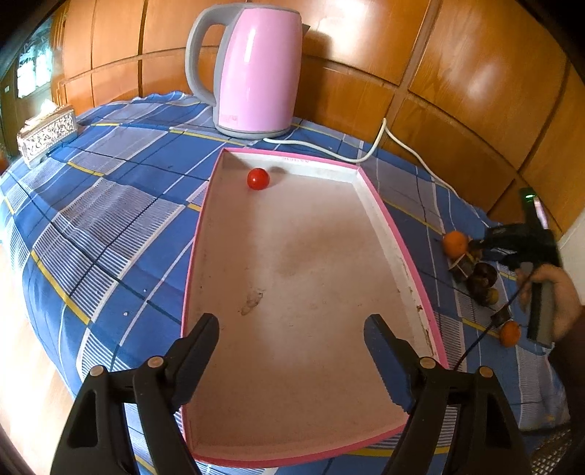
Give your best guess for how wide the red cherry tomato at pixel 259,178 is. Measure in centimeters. Approx. 2.5 cm
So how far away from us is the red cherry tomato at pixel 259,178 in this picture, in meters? Approx. 0.235 m
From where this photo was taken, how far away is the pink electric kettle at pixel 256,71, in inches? Approx. 9.8 in
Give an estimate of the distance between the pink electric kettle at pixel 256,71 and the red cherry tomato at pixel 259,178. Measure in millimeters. Approx. 190 mm
